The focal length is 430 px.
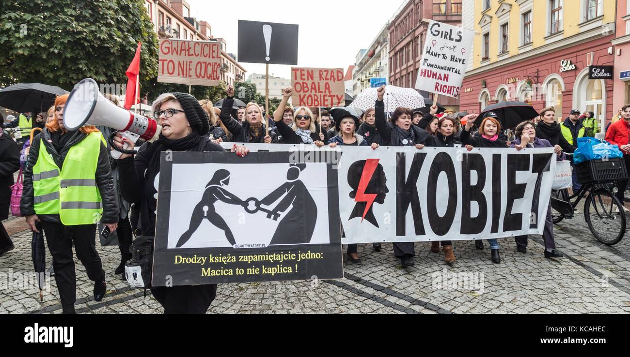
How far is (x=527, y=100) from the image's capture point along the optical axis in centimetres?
2181

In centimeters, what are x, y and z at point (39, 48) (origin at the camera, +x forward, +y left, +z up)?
(1035, 667, 316)

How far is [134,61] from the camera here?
4.86m

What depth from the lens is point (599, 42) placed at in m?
17.4

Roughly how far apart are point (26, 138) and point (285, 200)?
8208mm

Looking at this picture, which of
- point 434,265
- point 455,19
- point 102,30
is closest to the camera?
point 434,265

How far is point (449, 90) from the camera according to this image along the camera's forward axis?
6.21 meters

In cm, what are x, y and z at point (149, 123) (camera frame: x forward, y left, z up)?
(231, 90, 30)

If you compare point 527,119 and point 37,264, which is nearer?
point 37,264

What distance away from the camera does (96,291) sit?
3.84m

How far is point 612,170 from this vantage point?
5559mm

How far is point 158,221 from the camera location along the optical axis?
2373mm

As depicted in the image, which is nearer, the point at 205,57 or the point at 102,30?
the point at 205,57

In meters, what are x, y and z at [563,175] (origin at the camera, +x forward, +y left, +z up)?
(5.85, -3.40, 0.04)

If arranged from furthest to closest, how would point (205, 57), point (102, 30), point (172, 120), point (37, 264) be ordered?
1. point (102, 30)
2. point (205, 57)
3. point (37, 264)
4. point (172, 120)

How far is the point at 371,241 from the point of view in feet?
15.9

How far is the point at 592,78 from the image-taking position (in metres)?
16.7

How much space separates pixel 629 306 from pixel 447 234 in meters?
1.82

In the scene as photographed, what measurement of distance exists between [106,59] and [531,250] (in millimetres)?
10956

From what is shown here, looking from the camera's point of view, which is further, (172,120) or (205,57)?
(205,57)

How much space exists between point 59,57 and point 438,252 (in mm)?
10227

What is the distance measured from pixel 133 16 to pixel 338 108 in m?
8.11

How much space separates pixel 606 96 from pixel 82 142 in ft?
62.9
